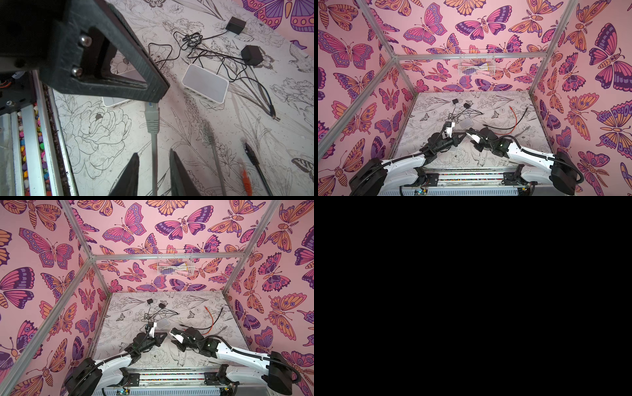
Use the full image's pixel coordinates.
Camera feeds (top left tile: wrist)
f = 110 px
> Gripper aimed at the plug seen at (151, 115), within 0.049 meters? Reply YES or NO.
YES.
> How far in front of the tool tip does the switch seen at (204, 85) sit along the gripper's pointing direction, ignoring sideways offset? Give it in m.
0.180
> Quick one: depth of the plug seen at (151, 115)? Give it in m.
0.098
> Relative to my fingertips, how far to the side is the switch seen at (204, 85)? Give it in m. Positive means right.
0.123
